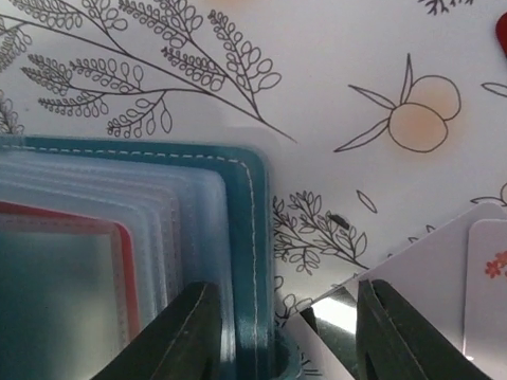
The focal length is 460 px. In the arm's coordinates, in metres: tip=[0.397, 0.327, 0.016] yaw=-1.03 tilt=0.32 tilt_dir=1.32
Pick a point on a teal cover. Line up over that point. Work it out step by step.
Teal cover: at (255, 237)
Spot straight below the gripper: (299, 293)
Offset right in the image ≈ -0.008 m
Offset up in the image ≈ 0.014 m
Image right, in the arm's axes = (cos(yaw), sin(yaw)) = (cos(-1.03), sin(-1.03)) = (0.515, -0.857)
Image up, in the arm's axes = (-sin(yaw), cos(yaw)) = (0.857, 0.515)
Move = offset right × image right + offset up × image up = -0.008 × (0.515, -0.857) + 0.014 × (0.857, 0.515) = (0.008, 0.014) m
Target = tip + move = (0.397, 0.327) + (0.008, 0.014) = (0.405, 0.341) m
Distance to move = √(0.008² + 0.014²) = 0.016 m
Lined up before the move (within 0.02 m)? 0.016 < 0.02, so yes
